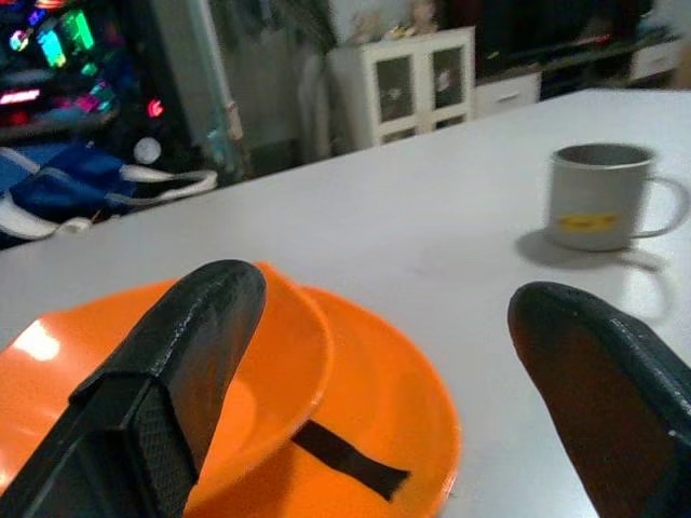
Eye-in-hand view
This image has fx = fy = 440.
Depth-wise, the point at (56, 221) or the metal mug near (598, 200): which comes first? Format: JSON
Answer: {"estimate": "metal mug near (598, 200)"}
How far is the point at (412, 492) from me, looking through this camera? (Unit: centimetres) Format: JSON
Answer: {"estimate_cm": 20.1}
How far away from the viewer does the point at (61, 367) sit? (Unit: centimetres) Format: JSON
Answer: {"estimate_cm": 26.2}
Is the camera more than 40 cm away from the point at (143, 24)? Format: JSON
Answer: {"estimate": true}
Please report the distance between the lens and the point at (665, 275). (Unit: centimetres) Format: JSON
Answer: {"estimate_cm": 35.2}
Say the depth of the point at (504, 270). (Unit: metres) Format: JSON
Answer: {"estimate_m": 0.390}
